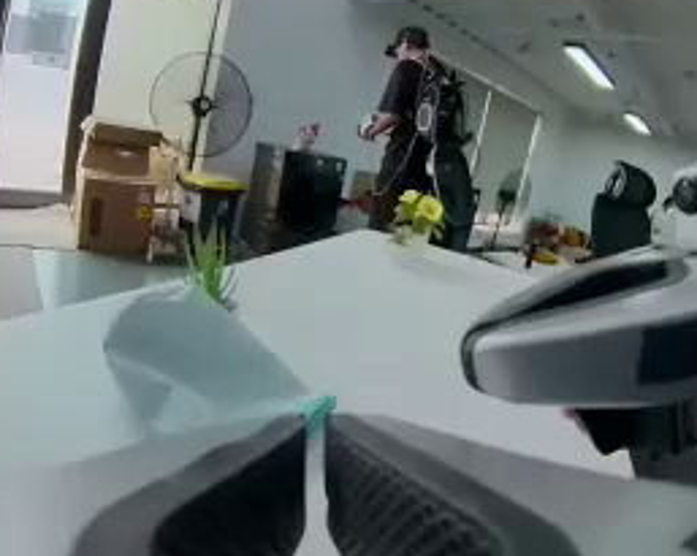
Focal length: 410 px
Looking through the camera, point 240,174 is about 3350 millimetres away.
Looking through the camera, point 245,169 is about 3357 millimetres away.
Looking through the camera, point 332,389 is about 403 millimetres away.
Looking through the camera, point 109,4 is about 2336 millimetres away.
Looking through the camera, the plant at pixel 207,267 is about 393 millimetres away.
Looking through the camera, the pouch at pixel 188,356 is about 306 millimetres away.
